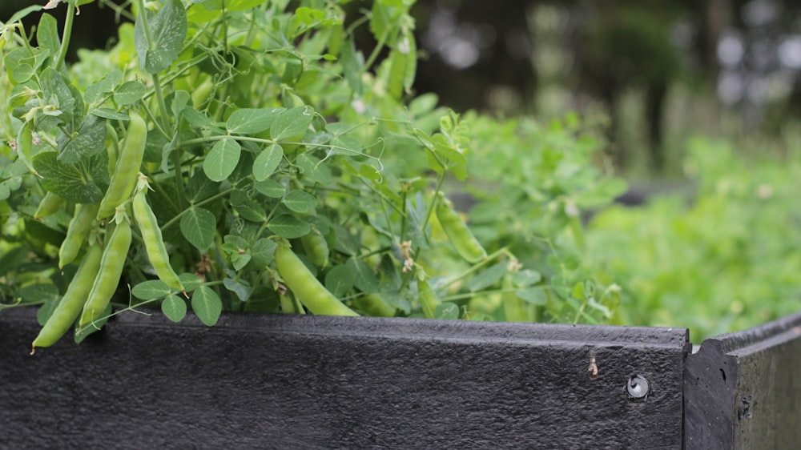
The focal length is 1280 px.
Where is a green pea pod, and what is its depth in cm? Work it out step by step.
Location: (107, 273)
Edge pixels: (82, 326), (127, 221)
Span in the image = √((127 − 82)² + (326 − 221)²) = 114 px
Actual span ≈ 7.0 cm
Distance = focal length × actual span / span in the image = 1280 × 7.0 / 114 = 78.6 cm
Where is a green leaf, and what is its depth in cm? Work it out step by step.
Location: (74, 177)
Edge pixels: (34, 166), (107, 184)
Span in the image = √((107 − 34)² + (184 − 166)²) = 75 px
Actual span ≈ 4.7 cm
Distance = focal length × actual span / span in the image = 1280 × 4.7 / 75 = 80.2 cm
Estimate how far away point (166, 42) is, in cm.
78.2
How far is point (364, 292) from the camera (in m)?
0.878
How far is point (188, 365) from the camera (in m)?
0.820
